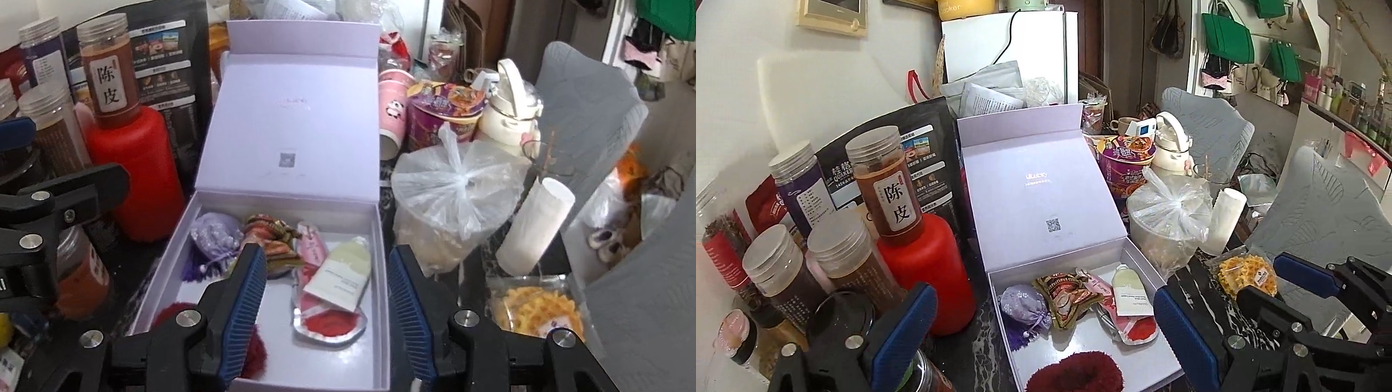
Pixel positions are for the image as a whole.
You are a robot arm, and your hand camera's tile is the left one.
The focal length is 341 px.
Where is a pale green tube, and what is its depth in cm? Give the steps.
Pixel: (342, 273)
Edge pixels: (324, 260), (368, 282)
Apparent span = √((368 − 324)² + (282 − 260)²) = 49 px
Real span ≈ 5.2 cm
Depth = focal length × real span ÷ apparent span = 341 × 5.2 ÷ 49 = 36.2 cm
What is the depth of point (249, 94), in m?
0.456
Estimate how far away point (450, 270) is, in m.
0.379
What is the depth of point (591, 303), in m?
0.454
